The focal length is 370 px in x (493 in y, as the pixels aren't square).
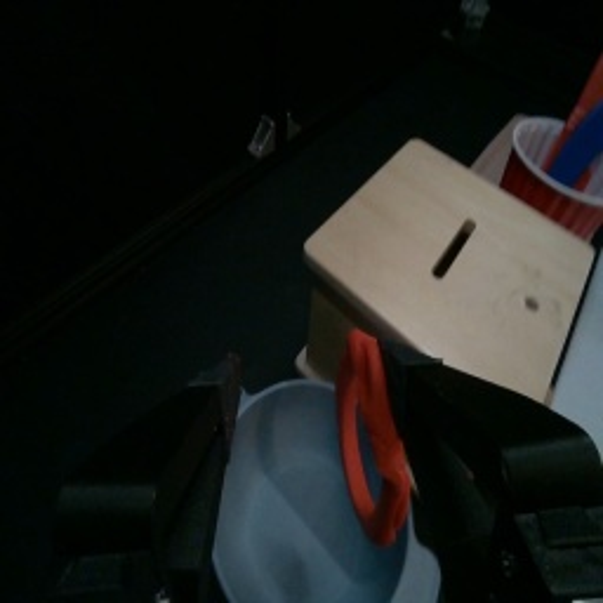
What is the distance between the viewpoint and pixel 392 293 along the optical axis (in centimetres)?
25.0

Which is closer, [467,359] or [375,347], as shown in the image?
[375,347]

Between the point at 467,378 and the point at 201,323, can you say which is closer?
the point at 467,378

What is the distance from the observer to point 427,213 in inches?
11.46

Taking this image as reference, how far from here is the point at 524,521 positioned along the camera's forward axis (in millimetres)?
71

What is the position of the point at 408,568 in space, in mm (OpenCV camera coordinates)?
(65, 121, 221)

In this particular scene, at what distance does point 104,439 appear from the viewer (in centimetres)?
31.3

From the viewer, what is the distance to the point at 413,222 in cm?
28.5

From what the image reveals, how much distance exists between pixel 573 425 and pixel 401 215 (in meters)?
0.223

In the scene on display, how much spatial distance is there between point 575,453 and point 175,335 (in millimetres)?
350

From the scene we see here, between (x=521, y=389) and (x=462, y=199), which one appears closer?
(x=521, y=389)

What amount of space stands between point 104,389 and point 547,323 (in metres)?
0.361

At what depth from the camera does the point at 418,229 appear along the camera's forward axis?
0.281 m

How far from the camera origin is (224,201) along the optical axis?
46.6cm

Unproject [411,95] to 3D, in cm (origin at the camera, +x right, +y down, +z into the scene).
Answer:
(18.7, -26.4, 62.5)

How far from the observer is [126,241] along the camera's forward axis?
0.407 metres

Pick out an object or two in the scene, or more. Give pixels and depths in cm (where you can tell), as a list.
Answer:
- blue-grey bowl (295, 484): 28.7 cm
- red dough ring (356, 425)
